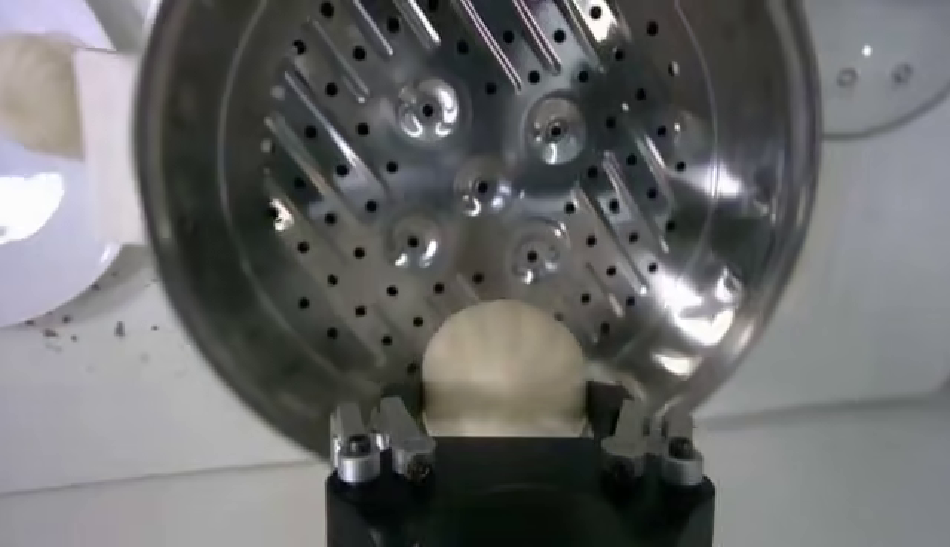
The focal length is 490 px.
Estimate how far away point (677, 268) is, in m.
0.279
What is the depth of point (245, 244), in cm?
24.4
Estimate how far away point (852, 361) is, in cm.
50.5
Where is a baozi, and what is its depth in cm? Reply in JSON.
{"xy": [502, 367], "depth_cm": 21.4}
